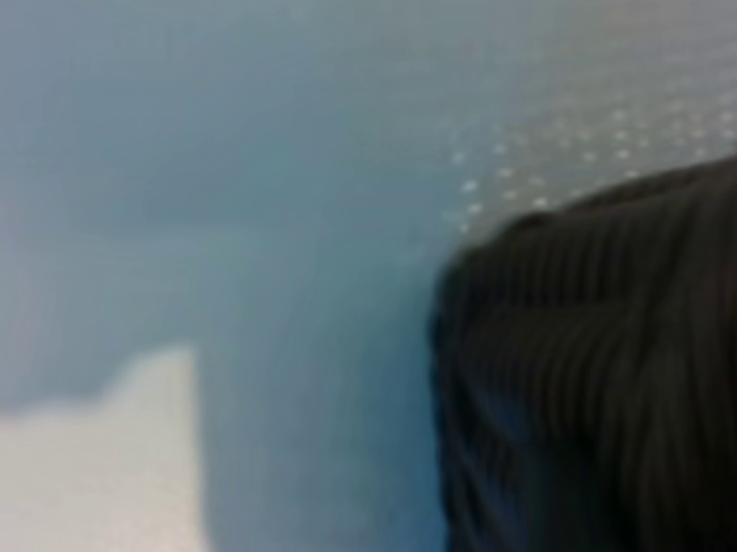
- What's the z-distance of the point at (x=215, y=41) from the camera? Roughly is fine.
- about 15 centimetres
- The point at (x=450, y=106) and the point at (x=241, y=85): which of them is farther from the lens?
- the point at (x=450, y=106)
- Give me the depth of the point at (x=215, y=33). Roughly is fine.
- about 15 centimetres
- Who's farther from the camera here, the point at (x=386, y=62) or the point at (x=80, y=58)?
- the point at (x=386, y=62)
